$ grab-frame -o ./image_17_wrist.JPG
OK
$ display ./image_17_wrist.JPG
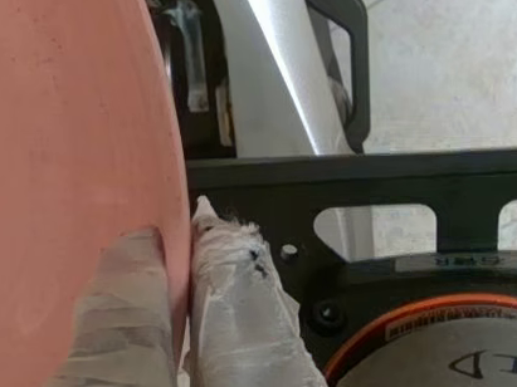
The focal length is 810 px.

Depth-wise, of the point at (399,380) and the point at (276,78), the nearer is the point at (399,380).
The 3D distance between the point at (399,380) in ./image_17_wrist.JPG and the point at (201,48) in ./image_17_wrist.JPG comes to 74 cm.
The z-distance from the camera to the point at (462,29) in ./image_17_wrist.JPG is 105 cm.
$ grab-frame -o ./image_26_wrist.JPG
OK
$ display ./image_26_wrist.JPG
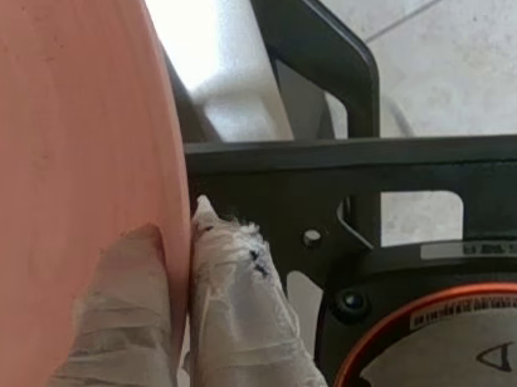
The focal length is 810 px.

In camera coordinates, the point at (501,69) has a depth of 67 cm.
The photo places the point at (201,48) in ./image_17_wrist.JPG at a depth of 90 cm.
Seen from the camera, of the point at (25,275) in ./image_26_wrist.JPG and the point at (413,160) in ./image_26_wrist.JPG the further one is the point at (413,160) in ./image_26_wrist.JPG.
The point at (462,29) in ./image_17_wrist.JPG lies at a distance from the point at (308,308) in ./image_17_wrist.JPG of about 86 cm.
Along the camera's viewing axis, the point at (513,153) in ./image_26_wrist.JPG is 24 cm out.
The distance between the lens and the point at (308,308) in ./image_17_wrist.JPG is 25 cm.
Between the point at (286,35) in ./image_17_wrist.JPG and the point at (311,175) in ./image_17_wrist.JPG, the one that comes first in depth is the point at (311,175) in ./image_17_wrist.JPG.
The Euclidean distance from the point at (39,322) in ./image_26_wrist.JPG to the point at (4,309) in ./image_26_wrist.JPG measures 1 cm.
